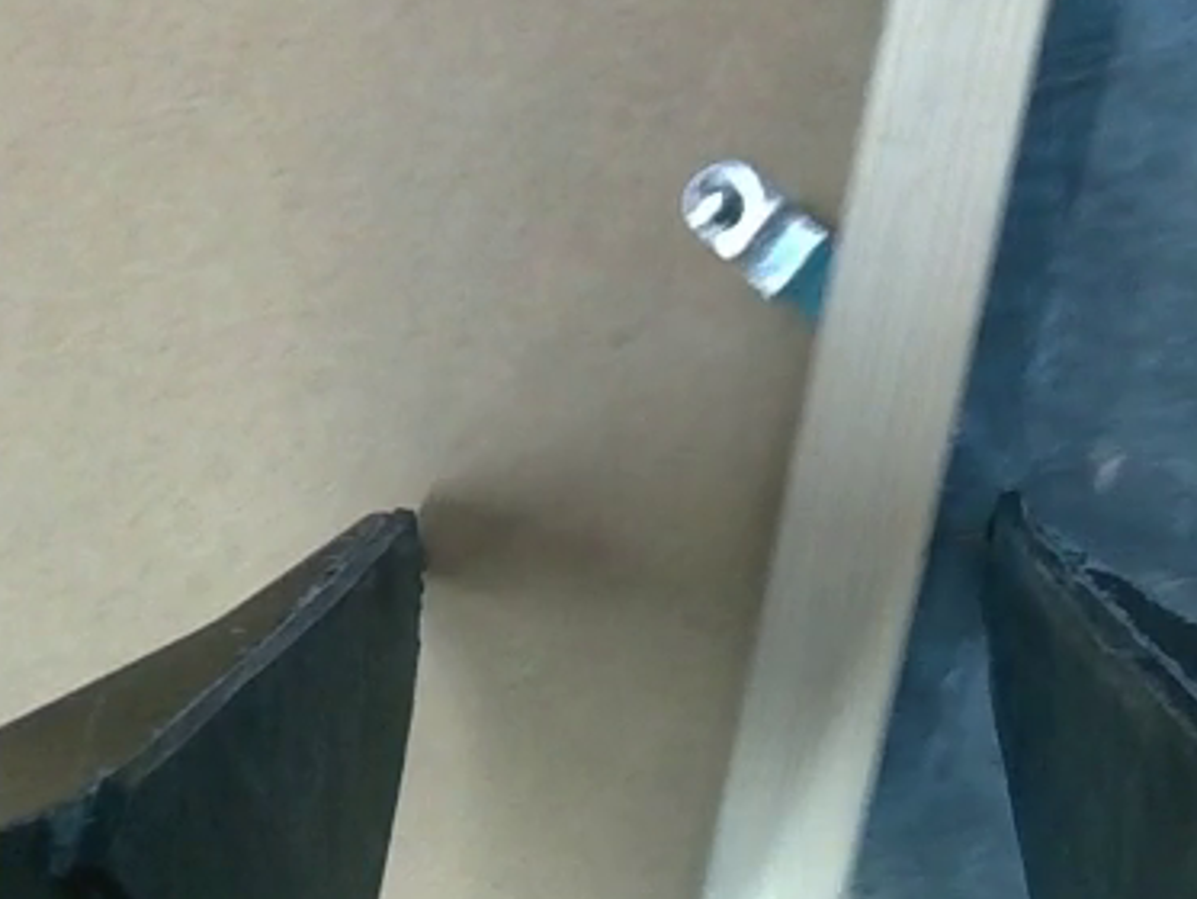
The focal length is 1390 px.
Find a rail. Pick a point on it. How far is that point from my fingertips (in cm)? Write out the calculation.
Where the fingertips would meet: at (700, 540), depth: about 15.0 cm
Rail: at (948, 91), depth: about 14.3 cm
Forward = object depth - fingertip depth = 14.3 - 15.0 = -0.7 cm
Right of the fingertips: about 2.6 cm
Down from the fingertips: about -4.7 cm
Straight-line distance = sqrt(forward^2 + right^2 + down^2) = sqrt((-0.7)^2 + 2.6^2 + (-4.7)^2) = 5.4 cm
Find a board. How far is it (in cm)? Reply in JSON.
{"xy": [4, 91], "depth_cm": 16.5}
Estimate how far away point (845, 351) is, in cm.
14.9
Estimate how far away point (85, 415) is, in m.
0.17
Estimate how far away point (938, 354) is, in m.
0.15
